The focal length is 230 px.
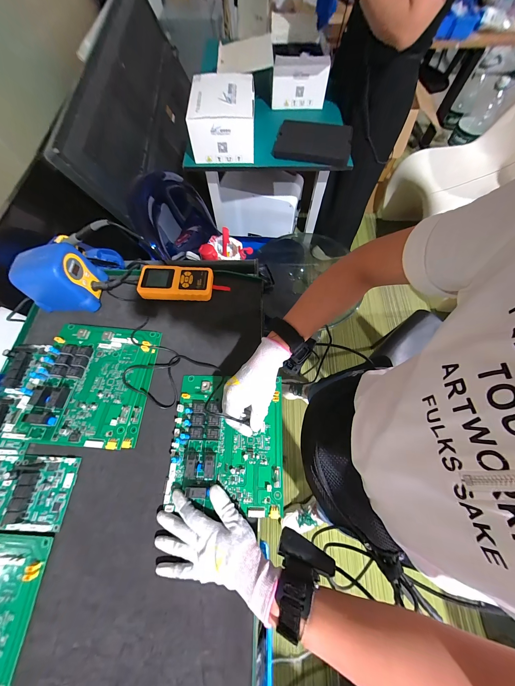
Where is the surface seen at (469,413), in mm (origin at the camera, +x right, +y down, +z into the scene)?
(156, 52, 172)

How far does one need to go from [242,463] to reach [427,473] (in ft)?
0.800

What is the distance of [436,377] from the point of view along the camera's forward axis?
0.669 feet

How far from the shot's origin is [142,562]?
0.317 m

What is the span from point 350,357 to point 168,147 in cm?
136.9

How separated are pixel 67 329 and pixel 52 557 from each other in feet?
1.127

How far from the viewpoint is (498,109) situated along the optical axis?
1.529 meters

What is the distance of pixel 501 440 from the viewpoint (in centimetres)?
15.7

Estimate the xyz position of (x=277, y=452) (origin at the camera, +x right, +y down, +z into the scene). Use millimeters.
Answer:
(31, 171, 365)

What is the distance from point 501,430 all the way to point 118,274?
624mm

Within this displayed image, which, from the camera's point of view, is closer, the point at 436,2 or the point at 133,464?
the point at 133,464

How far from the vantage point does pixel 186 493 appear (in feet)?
1.060

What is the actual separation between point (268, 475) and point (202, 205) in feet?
3.058

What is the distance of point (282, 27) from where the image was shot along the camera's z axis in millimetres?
857

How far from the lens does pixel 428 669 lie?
19.2 cm

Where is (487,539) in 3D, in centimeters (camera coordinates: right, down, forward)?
(15.5, 13.3, 15.8)

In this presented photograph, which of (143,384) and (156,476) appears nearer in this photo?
(156,476)

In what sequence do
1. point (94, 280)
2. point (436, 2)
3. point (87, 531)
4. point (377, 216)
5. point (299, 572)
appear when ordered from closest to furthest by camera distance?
point (299, 572)
point (87, 531)
point (94, 280)
point (436, 2)
point (377, 216)

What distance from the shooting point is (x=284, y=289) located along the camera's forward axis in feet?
3.112

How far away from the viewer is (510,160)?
1.158m

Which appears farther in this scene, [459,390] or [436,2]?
[436,2]

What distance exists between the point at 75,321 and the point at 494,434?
2.032 ft

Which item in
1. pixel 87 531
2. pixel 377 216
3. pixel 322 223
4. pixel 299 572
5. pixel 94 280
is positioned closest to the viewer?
pixel 299 572
